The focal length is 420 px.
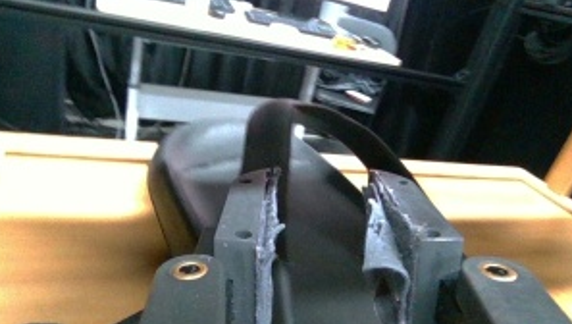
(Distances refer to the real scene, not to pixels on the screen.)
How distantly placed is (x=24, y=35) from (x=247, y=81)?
106.1 cm

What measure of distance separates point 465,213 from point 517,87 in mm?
1228

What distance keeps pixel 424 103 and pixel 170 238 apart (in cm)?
148.2

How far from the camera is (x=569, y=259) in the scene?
294 millimetres

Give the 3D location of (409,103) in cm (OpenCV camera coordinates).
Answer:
(45.4, -21.5, 155.9)

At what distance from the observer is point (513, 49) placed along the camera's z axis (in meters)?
1.366

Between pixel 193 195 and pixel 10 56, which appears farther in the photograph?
pixel 10 56

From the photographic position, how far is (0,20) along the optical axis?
4.794ft

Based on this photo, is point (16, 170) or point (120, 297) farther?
point (16, 170)

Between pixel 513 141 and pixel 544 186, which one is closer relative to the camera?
pixel 544 186

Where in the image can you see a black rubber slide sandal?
(301, 243)

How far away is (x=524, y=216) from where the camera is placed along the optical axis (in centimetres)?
34.0

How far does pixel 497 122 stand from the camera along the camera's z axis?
141.6 cm

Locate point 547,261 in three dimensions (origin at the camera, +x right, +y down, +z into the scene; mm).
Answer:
(181, 69, 284)

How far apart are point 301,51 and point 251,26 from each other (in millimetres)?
262

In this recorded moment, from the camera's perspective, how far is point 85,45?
1797 millimetres

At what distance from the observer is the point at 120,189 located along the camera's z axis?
0.754 feet

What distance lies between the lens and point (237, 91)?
88.30 inches
